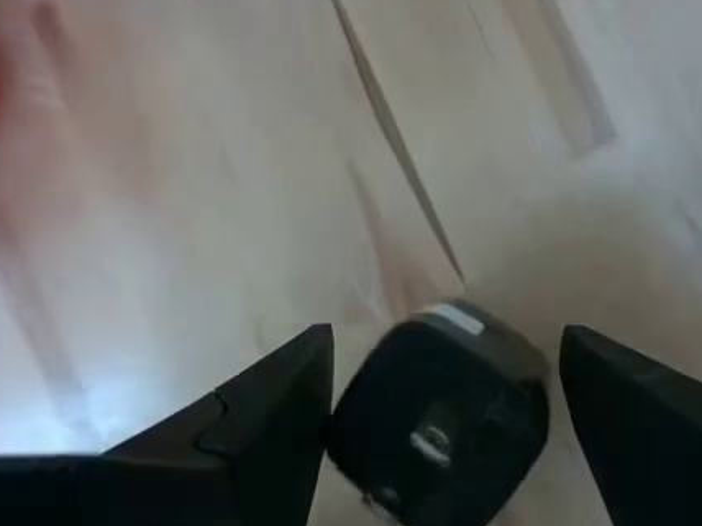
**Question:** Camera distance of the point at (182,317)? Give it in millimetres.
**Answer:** Around 152 mm

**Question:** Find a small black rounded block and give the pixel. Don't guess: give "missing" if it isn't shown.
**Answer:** (438,423)

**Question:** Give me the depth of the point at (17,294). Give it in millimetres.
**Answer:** Around 175 mm

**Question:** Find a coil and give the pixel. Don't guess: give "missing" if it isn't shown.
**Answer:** missing

